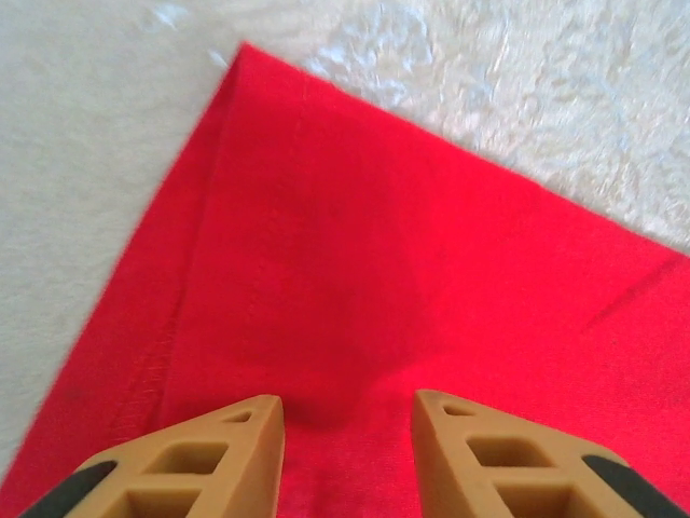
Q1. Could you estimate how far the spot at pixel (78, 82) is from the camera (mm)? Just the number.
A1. 83

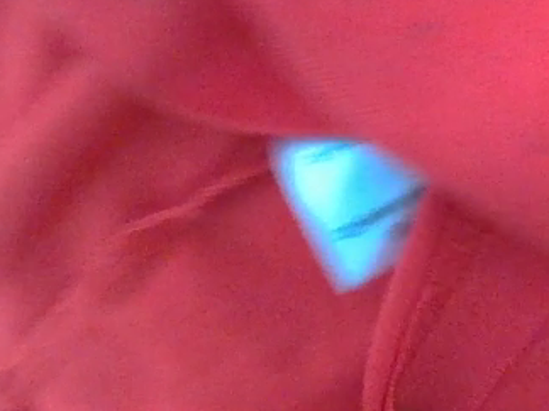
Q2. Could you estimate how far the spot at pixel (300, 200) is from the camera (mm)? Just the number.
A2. 107

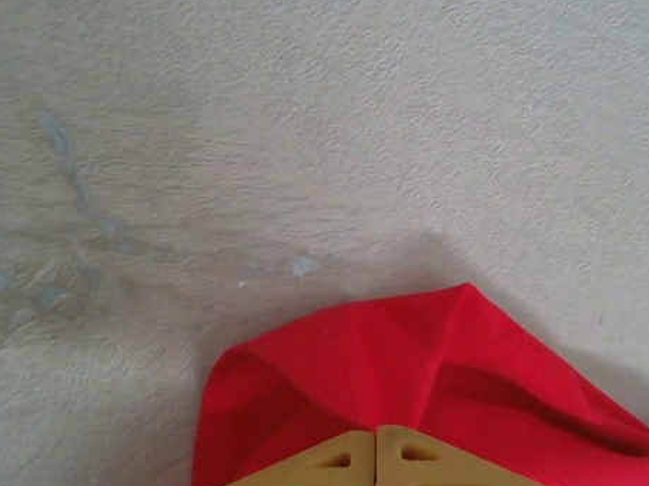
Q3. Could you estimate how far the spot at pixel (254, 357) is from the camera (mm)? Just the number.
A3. 112

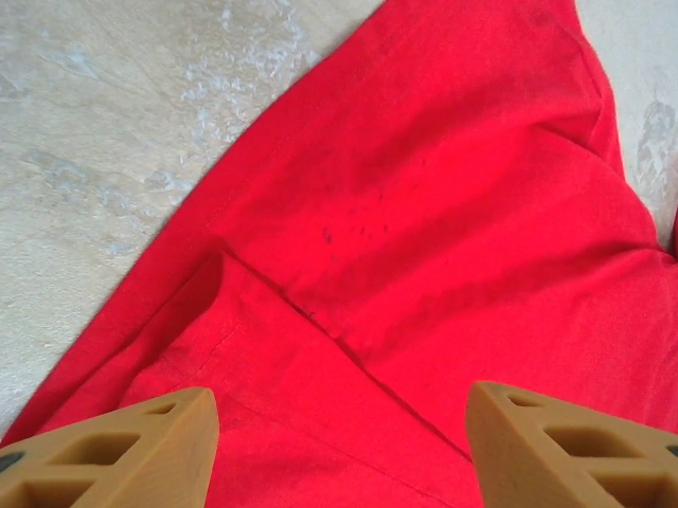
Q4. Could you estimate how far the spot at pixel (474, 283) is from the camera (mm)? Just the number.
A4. 242

